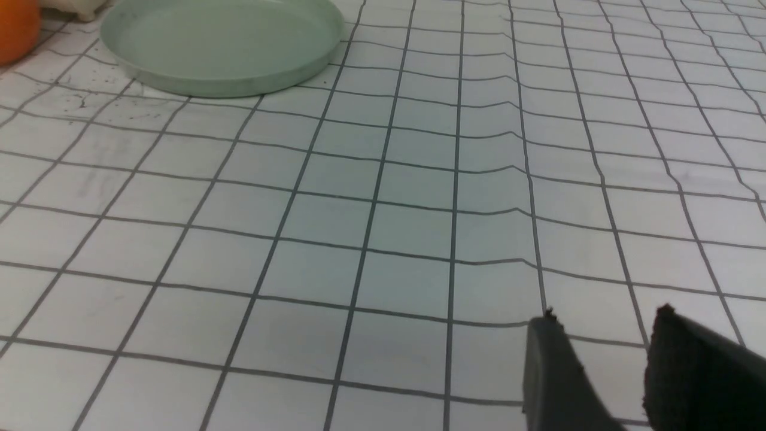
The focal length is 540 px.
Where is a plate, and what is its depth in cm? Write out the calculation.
Location: (206, 48)
Edges: (107, 48), (334, 48)
Apparent size = 334 − 107 = 227 px
Actual size ≈ 16.8 cm
Distance = focal length × actual size ÷ apparent size = 540 × 16.8 ÷ 227 = 40.0 cm
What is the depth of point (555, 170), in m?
0.350
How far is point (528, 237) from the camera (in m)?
0.304
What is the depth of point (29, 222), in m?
0.288
